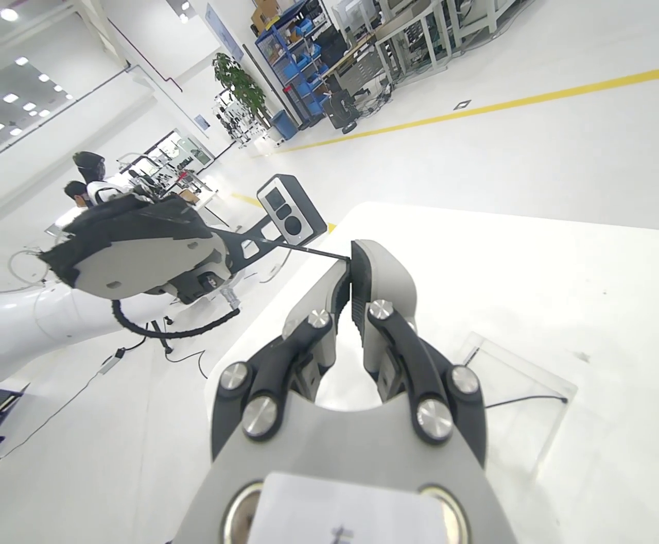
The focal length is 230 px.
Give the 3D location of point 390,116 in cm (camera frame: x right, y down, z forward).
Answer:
(53.0, -177.9, 294.2)

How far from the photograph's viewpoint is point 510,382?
251mm

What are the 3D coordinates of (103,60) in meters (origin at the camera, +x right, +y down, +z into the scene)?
(-4.743, -3.743, 4.382)

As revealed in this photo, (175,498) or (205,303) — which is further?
(205,303)

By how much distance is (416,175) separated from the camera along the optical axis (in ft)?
6.053

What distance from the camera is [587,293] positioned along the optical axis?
268mm

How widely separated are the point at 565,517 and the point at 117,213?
0.372m

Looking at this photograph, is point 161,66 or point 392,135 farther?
point 161,66

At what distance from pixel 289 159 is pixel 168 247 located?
445.3 centimetres

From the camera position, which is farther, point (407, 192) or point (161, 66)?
point (161, 66)

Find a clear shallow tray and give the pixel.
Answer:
[534, 370]

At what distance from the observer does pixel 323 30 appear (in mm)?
3865

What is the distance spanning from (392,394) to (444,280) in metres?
0.324

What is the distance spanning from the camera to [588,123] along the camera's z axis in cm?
130.9

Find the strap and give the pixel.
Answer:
(315, 251)

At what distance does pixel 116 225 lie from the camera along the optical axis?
0.351 ft

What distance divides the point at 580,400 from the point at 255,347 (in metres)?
0.508

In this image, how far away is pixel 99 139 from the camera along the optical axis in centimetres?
454.8

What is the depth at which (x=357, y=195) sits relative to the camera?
215.1 centimetres
